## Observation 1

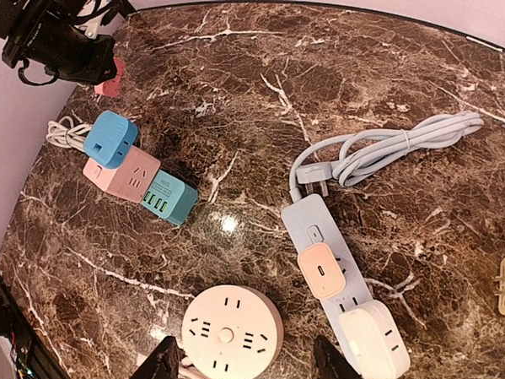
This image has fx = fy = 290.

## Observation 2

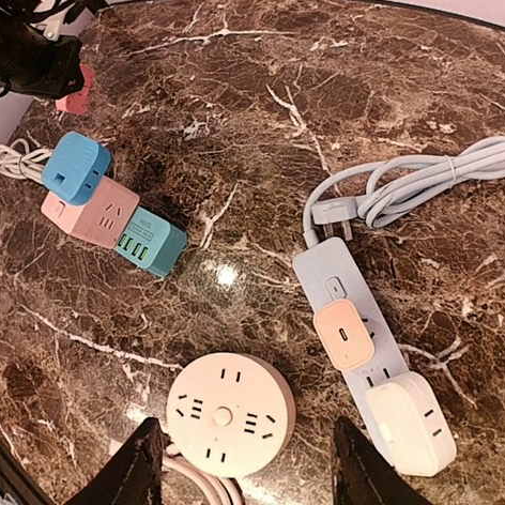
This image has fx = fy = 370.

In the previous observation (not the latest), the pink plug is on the left.
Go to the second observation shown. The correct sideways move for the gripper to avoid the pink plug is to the right.
